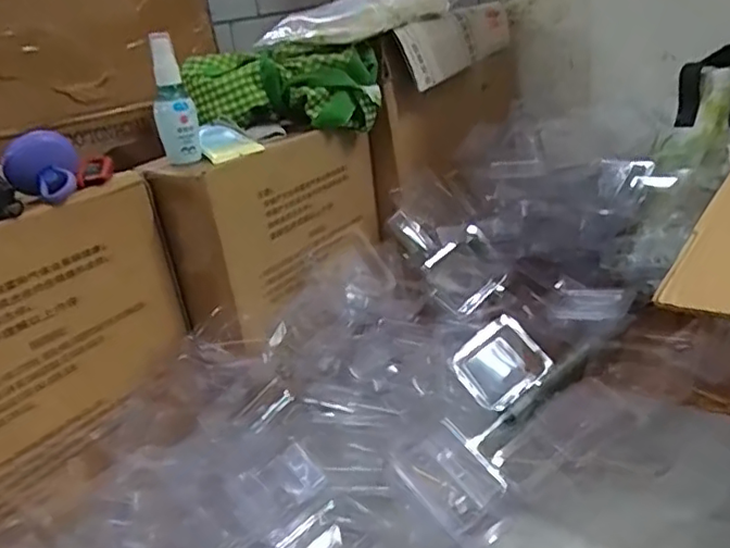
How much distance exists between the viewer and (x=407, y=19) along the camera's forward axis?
2.463 ft

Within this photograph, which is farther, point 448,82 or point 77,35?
point 448,82

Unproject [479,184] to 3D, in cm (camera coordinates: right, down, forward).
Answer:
(14.7, -11.5, 81.1)

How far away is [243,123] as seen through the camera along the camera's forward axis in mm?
741

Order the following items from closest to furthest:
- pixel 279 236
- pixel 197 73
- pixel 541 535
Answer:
1. pixel 541 535
2. pixel 279 236
3. pixel 197 73

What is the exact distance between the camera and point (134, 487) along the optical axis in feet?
1.75

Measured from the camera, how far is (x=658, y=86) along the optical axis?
2.946 ft

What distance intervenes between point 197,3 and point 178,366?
509 mm

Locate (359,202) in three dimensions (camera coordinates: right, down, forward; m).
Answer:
(-0.008, -0.090, 0.800)

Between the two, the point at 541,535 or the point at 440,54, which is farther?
the point at 440,54

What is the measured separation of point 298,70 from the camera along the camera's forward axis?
2.342ft

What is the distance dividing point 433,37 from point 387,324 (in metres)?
0.39

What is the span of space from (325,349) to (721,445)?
1.200 feet

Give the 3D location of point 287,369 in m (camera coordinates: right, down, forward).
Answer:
(-0.075, 0.091, 0.606)

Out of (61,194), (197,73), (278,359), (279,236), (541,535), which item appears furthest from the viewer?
(197,73)

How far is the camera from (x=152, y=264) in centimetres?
63.2

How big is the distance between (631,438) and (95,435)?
19.23 inches

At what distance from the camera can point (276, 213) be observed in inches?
26.28

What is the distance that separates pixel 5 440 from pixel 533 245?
631mm

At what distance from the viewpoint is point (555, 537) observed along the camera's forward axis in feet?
1.57

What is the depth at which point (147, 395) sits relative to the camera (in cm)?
62.3

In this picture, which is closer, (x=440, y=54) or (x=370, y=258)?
(x=370, y=258)

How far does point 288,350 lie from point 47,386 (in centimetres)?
21.2
